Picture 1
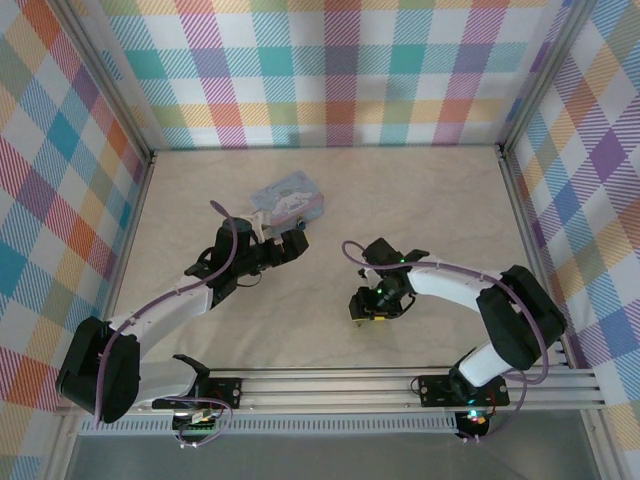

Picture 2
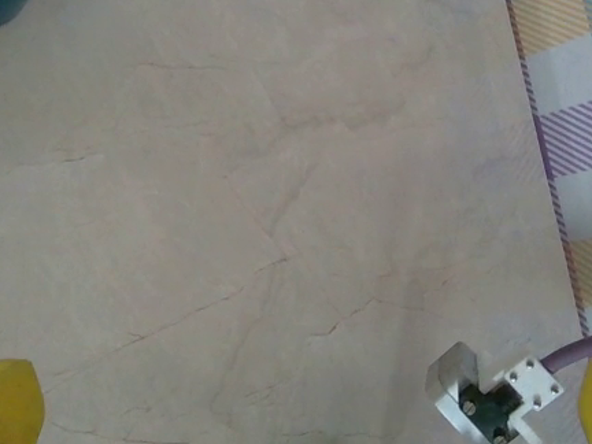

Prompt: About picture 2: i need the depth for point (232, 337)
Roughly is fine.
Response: around 27 cm

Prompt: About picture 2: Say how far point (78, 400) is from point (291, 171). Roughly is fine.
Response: around 17 cm

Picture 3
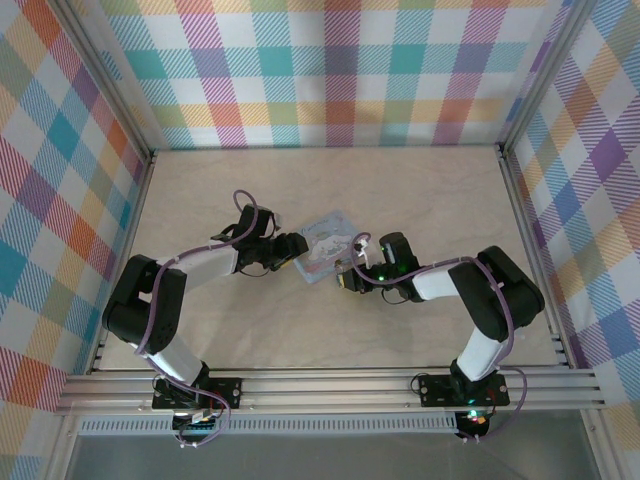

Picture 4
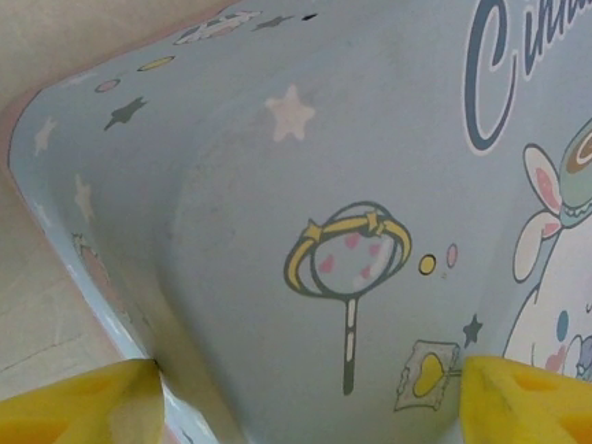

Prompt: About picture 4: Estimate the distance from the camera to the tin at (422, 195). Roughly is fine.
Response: around 8 cm

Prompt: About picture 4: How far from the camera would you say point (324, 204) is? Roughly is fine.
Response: around 7 cm

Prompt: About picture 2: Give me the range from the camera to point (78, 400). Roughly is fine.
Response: around 21 cm

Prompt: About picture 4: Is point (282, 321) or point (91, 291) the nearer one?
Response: point (282, 321)

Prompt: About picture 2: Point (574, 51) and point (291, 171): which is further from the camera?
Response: point (574, 51)

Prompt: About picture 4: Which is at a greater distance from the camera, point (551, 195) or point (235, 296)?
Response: point (551, 195)

